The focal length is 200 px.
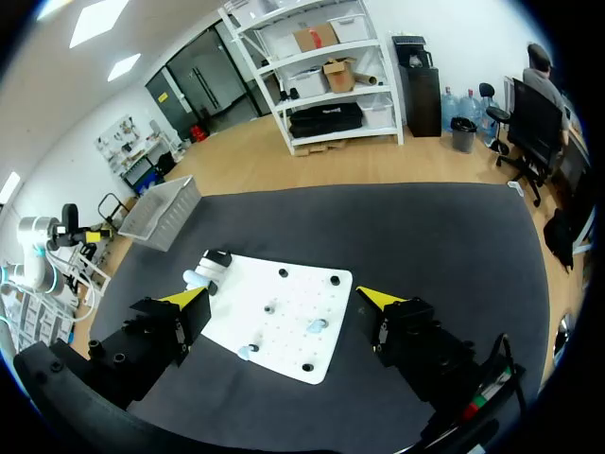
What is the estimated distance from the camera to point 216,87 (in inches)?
127.52

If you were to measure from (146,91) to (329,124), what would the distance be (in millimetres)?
5063

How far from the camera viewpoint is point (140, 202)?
0.643 m

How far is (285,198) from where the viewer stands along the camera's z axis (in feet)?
1.409

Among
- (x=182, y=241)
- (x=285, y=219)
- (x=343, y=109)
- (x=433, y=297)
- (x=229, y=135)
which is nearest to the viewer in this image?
(x=433, y=297)

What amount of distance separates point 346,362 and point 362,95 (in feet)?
6.831

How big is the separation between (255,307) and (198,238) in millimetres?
264

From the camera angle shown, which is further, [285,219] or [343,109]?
[343,109]

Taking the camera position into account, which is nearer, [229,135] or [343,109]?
[343,109]

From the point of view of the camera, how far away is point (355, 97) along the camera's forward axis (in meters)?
1.674

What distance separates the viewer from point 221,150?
3.111m

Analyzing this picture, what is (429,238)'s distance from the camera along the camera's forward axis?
0.806ft

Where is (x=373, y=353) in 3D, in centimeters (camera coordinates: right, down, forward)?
(9.9, 15.6, 18.3)

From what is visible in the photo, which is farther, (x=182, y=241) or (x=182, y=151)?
(x=182, y=151)

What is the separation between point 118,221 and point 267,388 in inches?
166.70

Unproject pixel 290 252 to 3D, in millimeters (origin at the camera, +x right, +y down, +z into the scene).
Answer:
(1, 52, 331)

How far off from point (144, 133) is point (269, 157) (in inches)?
148.78

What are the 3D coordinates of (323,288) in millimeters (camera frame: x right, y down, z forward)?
(46, 93, 261)

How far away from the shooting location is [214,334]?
0.267 meters

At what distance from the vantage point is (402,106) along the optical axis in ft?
5.438

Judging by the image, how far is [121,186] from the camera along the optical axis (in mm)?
3161

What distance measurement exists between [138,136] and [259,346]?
5.244 m

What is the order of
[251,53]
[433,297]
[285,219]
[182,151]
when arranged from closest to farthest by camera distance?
1. [433,297]
2. [285,219]
3. [251,53]
4. [182,151]
